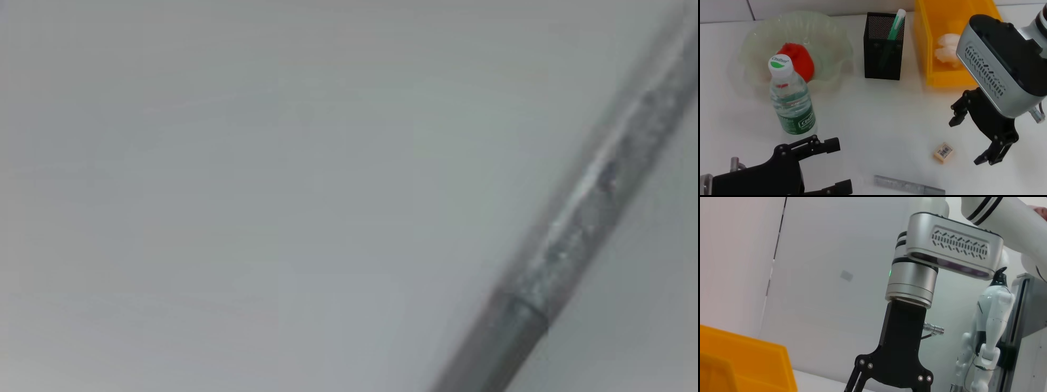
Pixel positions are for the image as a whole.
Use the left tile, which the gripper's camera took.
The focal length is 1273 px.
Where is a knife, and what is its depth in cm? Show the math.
Pixel: (591, 209)
Edges: (567, 183), (621, 216)
Apparent size = sqrt((621 - 567)**2 + (216 - 183)**2) = 63 px
Actual size ~ 1.3 cm
Distance = focal length * actual size / apparent size = 1273 * 1.3 / 63 = 26.3 cm
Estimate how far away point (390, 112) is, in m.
0.283
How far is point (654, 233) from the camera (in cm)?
28.0
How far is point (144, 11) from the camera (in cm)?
28.6
